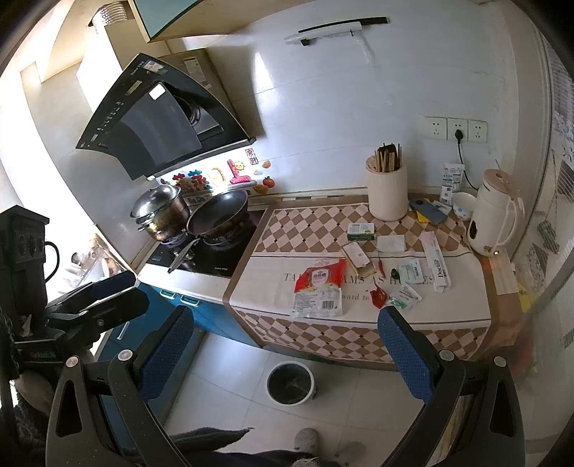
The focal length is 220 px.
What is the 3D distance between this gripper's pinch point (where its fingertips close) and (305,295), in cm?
52.1

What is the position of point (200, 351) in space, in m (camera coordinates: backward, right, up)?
(-1.449, -0.658, -0.827)

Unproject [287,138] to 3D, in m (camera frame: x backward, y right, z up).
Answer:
(-0.800, 0.003, 0.410)

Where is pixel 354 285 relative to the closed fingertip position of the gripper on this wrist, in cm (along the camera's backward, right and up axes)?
(-47.7, 19.5, -8.4)

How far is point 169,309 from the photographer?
1.233 metres

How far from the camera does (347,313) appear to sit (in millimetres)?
550

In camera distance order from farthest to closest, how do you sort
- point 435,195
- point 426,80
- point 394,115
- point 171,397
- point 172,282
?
1. point 171,397
2. point 172,282
3. point 435,195
4. point 394,115
5. point 426,80

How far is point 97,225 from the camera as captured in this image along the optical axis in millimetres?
808

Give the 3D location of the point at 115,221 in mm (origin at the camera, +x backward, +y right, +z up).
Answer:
(-947, -949, 122)

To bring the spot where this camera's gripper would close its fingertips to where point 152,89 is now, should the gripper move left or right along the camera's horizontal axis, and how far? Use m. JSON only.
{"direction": "left", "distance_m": 0.439}

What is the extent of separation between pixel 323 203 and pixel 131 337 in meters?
1.263

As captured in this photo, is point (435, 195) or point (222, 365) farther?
point (222, 365)

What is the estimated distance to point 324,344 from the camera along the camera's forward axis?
26.50 inches

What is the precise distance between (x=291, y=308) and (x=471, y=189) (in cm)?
81.6

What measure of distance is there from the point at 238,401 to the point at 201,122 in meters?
1.512

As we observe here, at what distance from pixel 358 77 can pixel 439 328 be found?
0.777 metres

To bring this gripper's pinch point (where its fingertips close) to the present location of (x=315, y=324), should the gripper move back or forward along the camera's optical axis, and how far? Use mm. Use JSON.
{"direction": "forward", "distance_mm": 465}

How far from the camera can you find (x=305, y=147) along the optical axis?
31.73 inches

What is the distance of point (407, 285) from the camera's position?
0.541 m

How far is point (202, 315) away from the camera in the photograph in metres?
1.077

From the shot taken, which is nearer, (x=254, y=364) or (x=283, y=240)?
(x=283, y=240)

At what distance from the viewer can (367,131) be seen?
2.213ft

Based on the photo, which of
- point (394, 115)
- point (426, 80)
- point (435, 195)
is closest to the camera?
point (426, 80)

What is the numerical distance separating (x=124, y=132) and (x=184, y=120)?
0.357 metres

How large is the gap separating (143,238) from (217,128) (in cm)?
83.5

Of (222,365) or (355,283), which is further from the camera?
(222,365)

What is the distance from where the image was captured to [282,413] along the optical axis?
98.2 cm
